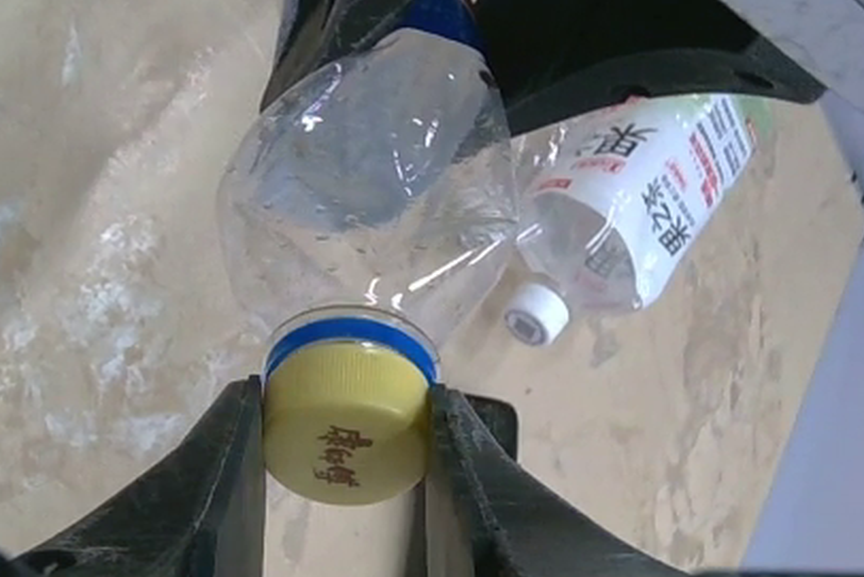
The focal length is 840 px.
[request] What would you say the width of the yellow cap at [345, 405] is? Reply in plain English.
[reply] The true width of the yellow cap at [345, 405] is 2.7 cm.
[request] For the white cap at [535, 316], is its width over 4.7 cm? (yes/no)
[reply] no
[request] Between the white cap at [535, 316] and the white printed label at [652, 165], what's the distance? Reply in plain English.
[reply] The distance of the white cap at [535, 316] from the white printed label at [652, 165] is about 10.2 cm.
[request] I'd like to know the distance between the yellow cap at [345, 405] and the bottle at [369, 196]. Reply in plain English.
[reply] The vector from the yellow cap at [345, 405] to the bottle at [369, 196] has a length of 4.9 cm.
